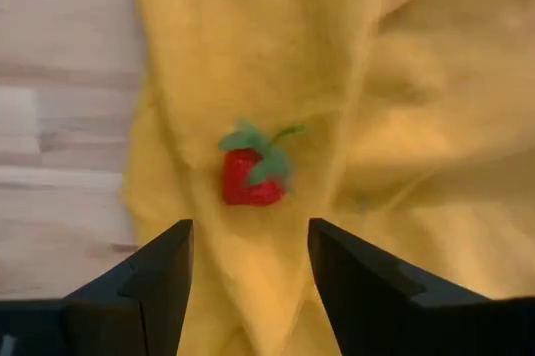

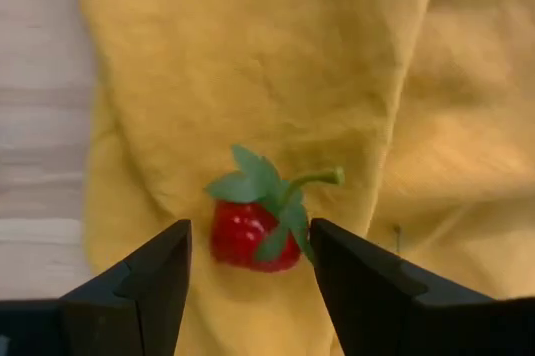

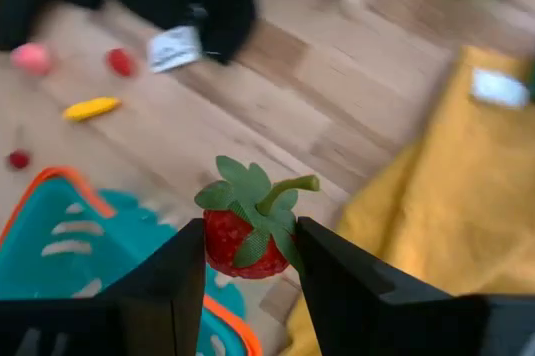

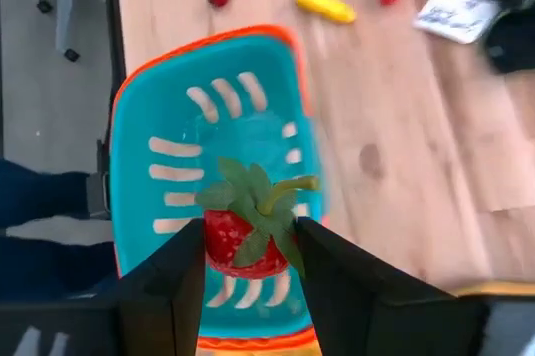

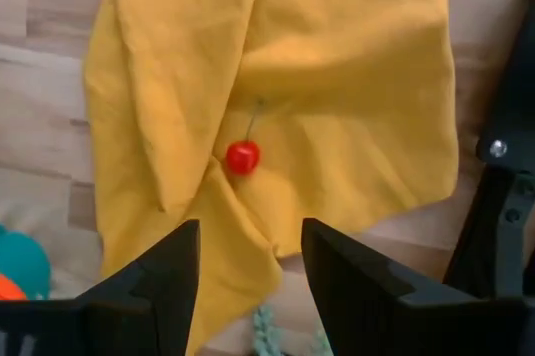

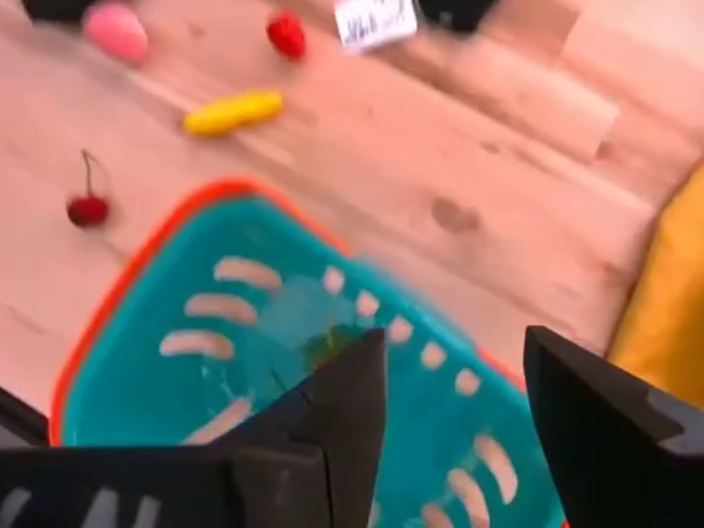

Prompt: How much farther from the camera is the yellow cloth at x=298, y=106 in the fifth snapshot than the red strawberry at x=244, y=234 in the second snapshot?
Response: 0.128 m.

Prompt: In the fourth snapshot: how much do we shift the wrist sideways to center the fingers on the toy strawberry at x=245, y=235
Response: Left 0.004 m.

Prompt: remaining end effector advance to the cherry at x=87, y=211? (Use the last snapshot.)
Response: About 0.205 m.

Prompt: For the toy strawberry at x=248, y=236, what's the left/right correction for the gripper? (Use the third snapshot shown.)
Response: Left 0.003 m.

